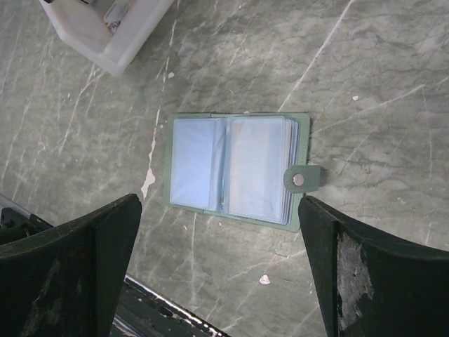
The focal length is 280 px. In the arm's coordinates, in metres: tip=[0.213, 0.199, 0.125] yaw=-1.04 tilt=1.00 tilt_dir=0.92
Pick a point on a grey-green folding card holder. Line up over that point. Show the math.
Grey-green folding card holder: at (299, 179)
Where the gripper would land: (289, 187)
Offset right in the image ≈ 0.018 m
Offset up in the image ≈ 0.008 m
Image right, in the arm's axes = (cos(yaw), sin(yaw)) = (cos(-1.04), sin(-1.04)) = (0.506, -0.862)
Image up, in the arm's axes = (-sin(yaw), cos(yaw)) = (0.862, 0.506)
Move = offset right × image right + offset up × image up = 0.018 × (0.506, -0.862) + 0.008 × (0.862, 0.506) = (0.016, -0.011) m
Target = tip + move = (0.213, 0.199) + (0.016, -0.011) = (0.229, 0.188) m
Length of the move = √(0.016² + (-0.011)²) = 0.019 m
Lined up before the move (within 0.02 m)? 0.019 < 0.02, so yes
